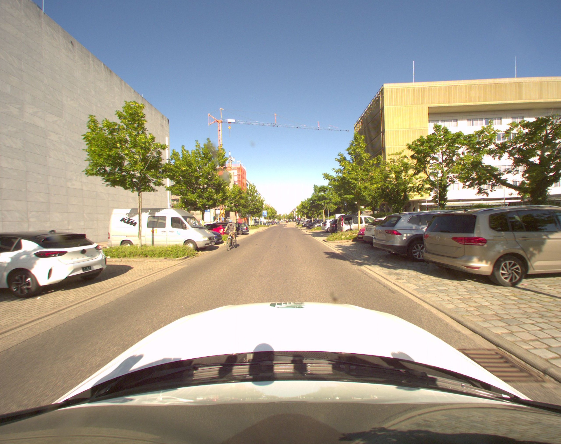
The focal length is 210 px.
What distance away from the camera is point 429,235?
5.41m

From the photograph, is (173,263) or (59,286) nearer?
(59,286)

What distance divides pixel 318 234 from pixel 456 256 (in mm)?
17015

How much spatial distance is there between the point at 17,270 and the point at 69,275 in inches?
40.8

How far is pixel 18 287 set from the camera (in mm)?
5598

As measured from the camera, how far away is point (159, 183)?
35.7ft

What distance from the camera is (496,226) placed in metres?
4.69

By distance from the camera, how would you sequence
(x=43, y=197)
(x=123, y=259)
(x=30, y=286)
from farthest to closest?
1. (x=43, y=197)
2. (x=123, y=259)
3. (x=30, y=286)

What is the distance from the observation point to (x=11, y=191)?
40.5ft

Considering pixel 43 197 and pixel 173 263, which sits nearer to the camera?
pixel 173 263

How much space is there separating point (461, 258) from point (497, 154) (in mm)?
14104

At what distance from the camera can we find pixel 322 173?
1557 cm

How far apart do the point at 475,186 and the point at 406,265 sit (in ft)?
39.2

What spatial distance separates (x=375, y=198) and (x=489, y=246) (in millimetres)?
31437

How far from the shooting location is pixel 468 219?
15.2ft

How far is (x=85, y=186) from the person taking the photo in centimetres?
1683

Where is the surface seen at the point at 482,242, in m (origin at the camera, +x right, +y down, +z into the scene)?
(4.22, 0.42, 4.37)

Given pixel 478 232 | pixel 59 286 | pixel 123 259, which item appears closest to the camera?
pixel 478 232

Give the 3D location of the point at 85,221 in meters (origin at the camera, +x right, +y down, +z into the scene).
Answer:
(-15.14, -0.03, 16.75)

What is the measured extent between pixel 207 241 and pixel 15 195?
11.6m

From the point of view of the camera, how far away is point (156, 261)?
899 cm

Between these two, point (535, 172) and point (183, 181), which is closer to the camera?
point (535, 172)

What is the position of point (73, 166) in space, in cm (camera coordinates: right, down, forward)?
(-1536, -409, 1606)
